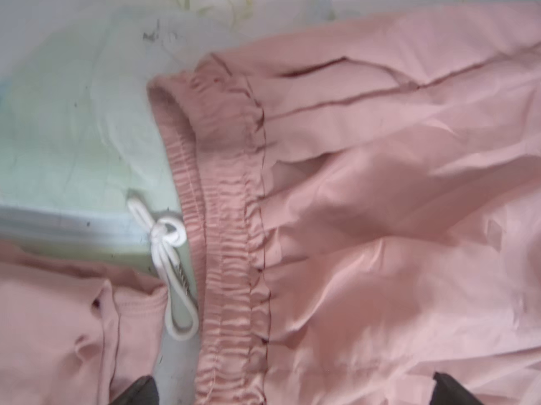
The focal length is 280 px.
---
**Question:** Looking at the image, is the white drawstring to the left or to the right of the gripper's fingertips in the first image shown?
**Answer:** left

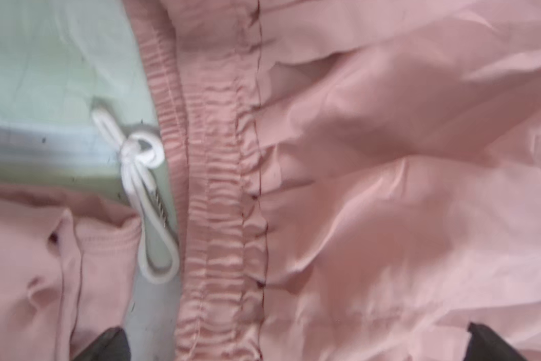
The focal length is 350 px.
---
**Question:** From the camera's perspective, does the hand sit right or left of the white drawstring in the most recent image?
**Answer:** right

